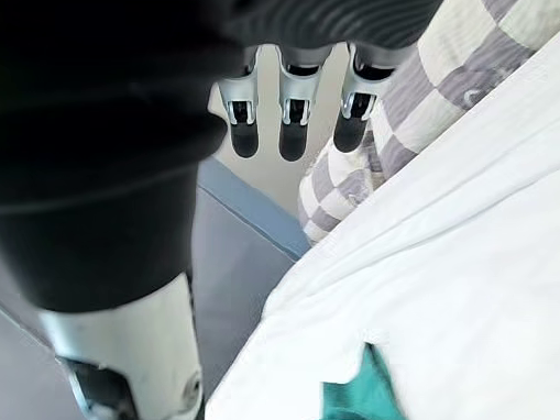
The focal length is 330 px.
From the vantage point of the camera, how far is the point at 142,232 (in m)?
0.056

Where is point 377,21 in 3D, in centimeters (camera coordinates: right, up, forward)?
(2.1, 4.0, 7.3)

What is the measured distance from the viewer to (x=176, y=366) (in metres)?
0.069

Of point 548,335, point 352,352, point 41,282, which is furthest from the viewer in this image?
point 352,352

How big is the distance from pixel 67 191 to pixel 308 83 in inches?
5.01

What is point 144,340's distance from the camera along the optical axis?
0.205 feet

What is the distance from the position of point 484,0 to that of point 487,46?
62 mm

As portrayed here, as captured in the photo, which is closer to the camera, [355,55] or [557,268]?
[355,55]

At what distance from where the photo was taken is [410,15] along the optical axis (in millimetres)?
74

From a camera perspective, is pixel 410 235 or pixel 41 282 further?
pixel 410 235

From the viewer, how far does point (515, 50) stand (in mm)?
483

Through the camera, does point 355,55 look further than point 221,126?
Yes

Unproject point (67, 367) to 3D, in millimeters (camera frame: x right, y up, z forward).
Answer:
(-43, -32, 64)

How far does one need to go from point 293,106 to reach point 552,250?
0.638 ft

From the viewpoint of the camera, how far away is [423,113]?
0.658 meters

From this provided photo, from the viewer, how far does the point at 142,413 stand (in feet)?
0.217

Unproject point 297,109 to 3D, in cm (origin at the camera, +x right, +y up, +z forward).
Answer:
(0.9, 5.2, 17.3)

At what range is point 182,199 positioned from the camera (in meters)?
0.059

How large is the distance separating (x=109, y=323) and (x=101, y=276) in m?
0.010

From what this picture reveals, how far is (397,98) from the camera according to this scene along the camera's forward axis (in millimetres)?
700

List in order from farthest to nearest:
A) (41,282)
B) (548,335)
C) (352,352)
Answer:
1. (352,352)
2. (548,335)
3. (41,282)

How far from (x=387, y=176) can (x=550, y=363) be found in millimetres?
640

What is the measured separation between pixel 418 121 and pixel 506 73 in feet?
0.586
